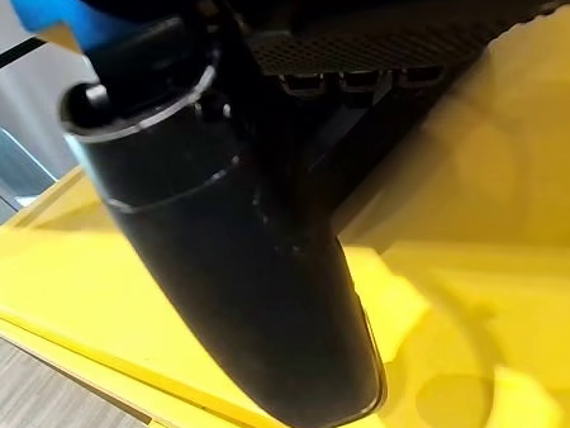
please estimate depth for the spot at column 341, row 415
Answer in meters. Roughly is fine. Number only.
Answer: 0.07
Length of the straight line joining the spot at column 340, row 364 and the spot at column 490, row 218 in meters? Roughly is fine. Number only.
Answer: 0.14
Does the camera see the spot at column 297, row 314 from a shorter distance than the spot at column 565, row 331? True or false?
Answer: True
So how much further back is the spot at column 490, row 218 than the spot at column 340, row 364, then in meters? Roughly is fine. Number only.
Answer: 0.10
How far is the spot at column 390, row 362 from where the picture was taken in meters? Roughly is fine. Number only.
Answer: 0.14
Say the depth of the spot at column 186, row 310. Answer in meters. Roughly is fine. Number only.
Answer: 0.07
